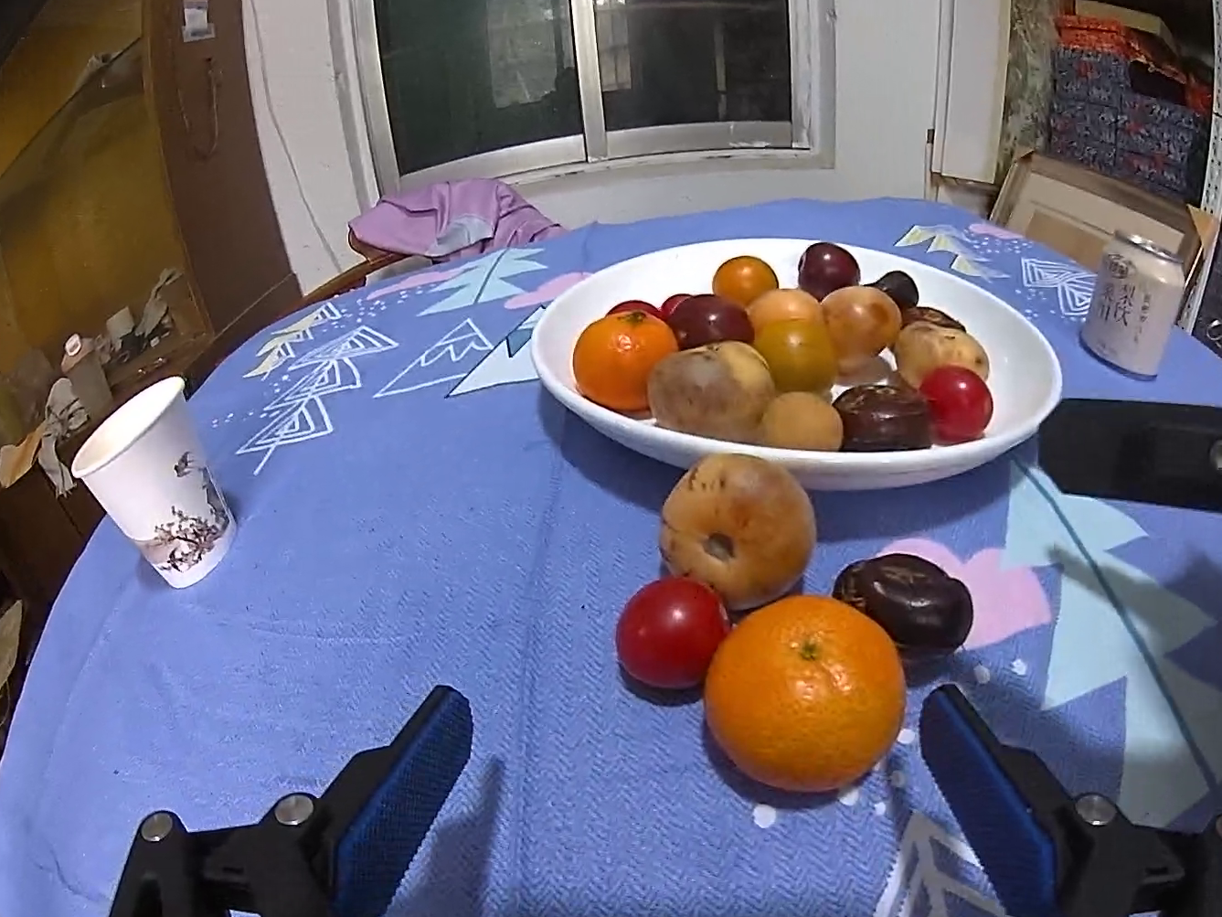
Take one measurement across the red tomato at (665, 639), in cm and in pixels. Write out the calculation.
Real size ≈ 3.1 cm
Opposite edges: (642, 686), (696, 581)
Apparent size = √((696 − 642)² + (686 − 581)²) = 118 px
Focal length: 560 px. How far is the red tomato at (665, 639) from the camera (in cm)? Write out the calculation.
Depth = focal length × real size / apparent size = 560 × 3.1 / 118 = 14.7 cm
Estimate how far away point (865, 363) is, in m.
0.242
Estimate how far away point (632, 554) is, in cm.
19.2
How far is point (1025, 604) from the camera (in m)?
0.166
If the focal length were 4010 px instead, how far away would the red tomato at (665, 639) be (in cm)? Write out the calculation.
Depth = focal length × real size / apparent size = 4010 × 3.1 / 118 = 105.3 cm
